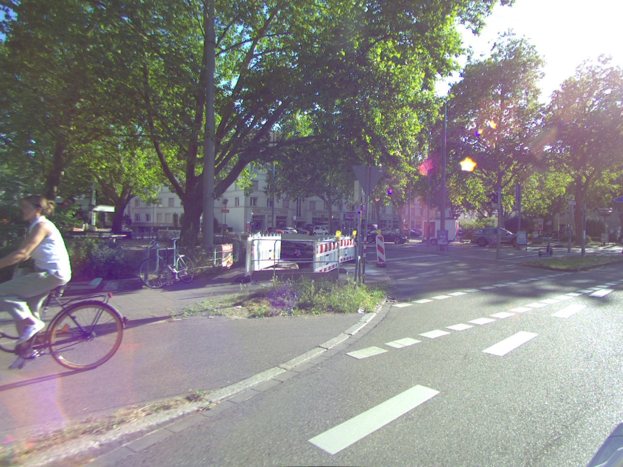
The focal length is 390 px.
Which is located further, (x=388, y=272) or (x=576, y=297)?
(x=388, y=272)

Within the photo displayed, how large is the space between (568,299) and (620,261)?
41.4 ft

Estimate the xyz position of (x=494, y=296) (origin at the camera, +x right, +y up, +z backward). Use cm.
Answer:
(402, -134, -839)

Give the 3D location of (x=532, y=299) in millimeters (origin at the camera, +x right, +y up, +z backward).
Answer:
(4647, -1339, -8016)

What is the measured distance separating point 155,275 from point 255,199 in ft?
209

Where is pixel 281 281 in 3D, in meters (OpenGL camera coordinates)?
(-0.65, -1.00, -8.35)

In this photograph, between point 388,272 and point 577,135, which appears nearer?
point 388,272

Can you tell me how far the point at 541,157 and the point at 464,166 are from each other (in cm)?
712

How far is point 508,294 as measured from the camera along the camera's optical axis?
874cm

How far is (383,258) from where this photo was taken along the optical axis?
1858 cm

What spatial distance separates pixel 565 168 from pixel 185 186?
38186 millimetres

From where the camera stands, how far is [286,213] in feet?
248

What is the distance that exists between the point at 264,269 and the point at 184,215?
9957mm

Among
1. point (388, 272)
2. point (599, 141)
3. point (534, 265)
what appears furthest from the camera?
point (599, 141)

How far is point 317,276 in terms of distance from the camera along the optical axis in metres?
9.62

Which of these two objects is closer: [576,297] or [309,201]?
[576,297]

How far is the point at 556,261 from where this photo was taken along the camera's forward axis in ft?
50.3

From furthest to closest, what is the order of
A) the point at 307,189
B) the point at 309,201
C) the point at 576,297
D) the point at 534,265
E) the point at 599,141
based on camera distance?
the point at 309,201
the point at 307,189
the point at 599,141
the point at 534,265
the point at 576,297

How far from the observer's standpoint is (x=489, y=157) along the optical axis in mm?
39162

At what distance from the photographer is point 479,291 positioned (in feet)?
29.9

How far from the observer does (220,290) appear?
8182 mm

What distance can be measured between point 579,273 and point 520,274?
7.19ft

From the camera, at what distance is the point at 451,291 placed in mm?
9148
